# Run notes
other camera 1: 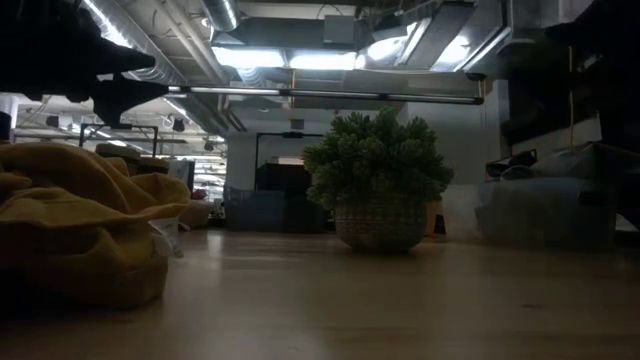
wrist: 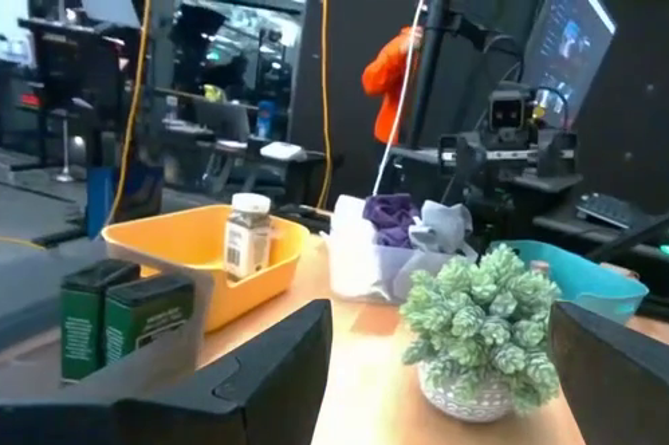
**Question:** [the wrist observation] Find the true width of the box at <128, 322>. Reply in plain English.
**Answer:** Maybe 4.5 cm.

